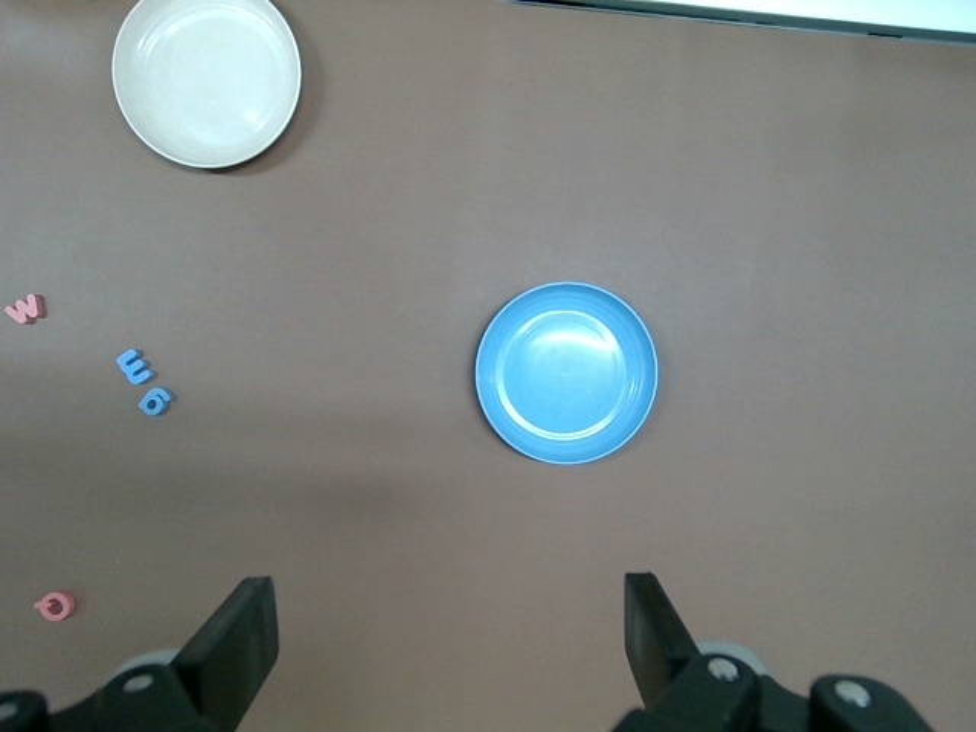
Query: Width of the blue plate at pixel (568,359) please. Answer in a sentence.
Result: The span of the blue plate at pixel (568,359) from edge to edge is 19.6 centimeters.
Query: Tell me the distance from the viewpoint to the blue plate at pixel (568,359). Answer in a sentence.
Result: From where the picture was taken, the blue plate at pixel (568,359) is about 65.7 centimeters away.
